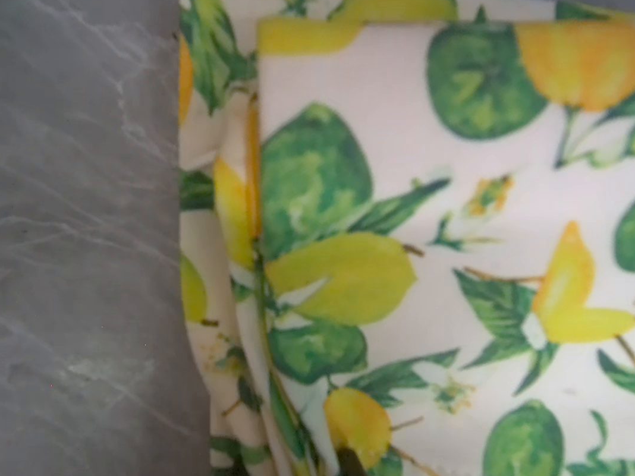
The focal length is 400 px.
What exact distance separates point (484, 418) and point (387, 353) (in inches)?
1.07

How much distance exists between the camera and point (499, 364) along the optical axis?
8.9 cm

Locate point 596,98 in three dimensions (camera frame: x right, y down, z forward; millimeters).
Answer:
(47, -22, 70)

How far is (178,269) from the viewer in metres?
0.094

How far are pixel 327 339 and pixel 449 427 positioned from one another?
0.114ft

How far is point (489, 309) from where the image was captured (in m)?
0.086

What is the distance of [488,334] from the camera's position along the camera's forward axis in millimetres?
88

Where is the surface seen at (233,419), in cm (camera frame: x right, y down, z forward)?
(-1.9, 3.9, 8.9)

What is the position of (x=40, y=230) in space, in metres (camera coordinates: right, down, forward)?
(-0.064, -0.002, 0.089)

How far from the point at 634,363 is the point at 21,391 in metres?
0.140

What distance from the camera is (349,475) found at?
83mm

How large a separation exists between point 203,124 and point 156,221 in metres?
0.024

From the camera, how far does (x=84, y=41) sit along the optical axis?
0.088 meters

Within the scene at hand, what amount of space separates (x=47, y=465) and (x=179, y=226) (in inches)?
2.48

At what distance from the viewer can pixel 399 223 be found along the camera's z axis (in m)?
0.078

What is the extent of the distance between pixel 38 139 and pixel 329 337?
77 millimetres

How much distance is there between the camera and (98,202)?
90mm

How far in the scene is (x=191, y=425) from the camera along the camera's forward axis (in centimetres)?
9.7
